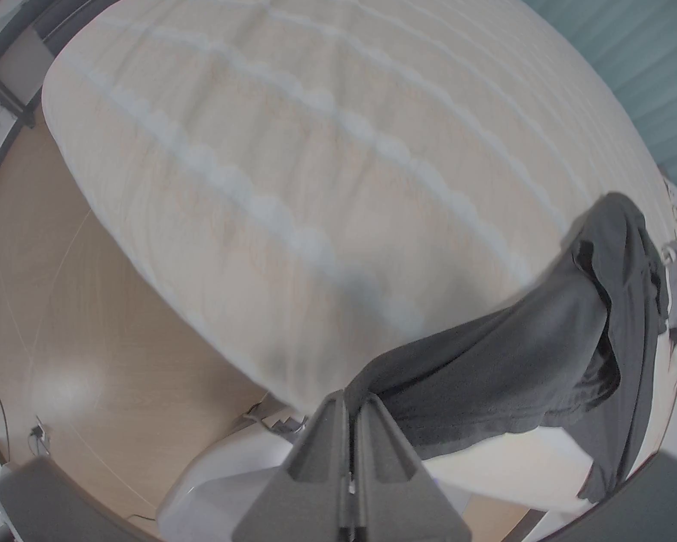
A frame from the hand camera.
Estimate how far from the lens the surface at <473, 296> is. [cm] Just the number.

11.4

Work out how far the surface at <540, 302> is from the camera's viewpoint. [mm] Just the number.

111

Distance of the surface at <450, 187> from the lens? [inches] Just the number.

4.8

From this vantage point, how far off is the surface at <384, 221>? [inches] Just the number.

4.5

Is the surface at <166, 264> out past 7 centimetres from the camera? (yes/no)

yes

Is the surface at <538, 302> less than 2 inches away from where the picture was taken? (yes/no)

no

